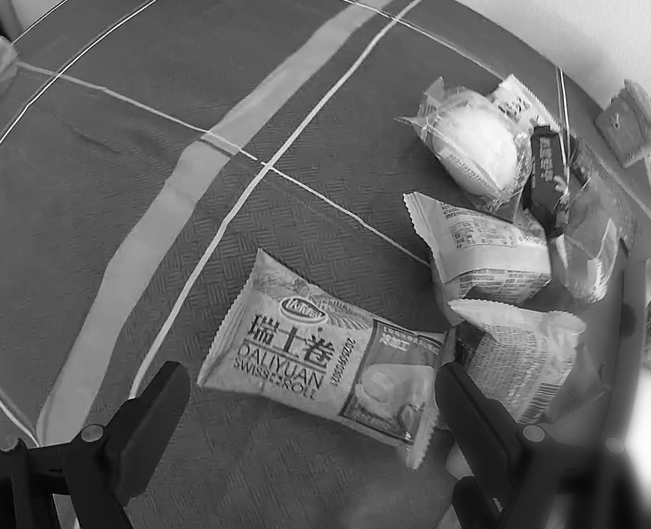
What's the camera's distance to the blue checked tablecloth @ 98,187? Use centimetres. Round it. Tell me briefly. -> About 16 cm from the camera.
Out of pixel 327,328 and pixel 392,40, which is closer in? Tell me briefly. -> Pixel 327,328 is nearer the lens.
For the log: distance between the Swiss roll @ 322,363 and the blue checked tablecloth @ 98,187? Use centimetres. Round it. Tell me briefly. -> Estimated: 16 cm.
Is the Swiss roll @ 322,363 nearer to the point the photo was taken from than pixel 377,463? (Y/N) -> Y
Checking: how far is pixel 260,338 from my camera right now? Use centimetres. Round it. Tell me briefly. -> It's roughly 12 cm from the lens.
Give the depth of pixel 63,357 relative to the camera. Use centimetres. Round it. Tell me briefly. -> About 13 cm from the camera.
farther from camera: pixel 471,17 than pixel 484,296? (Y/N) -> Y
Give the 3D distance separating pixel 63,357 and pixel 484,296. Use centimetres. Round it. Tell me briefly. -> My estimate is 21 cm.
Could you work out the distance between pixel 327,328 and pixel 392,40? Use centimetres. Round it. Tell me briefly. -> About 25 cm.
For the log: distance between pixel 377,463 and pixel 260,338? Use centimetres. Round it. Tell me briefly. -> Somewhere around 9 cm.
